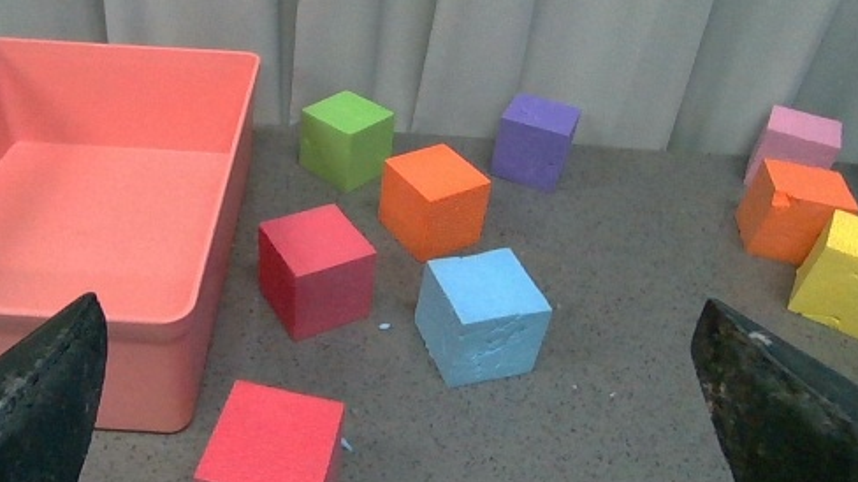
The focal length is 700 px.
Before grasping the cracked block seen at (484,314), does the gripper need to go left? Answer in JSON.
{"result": false}
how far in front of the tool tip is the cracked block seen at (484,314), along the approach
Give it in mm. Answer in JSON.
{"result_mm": 251}
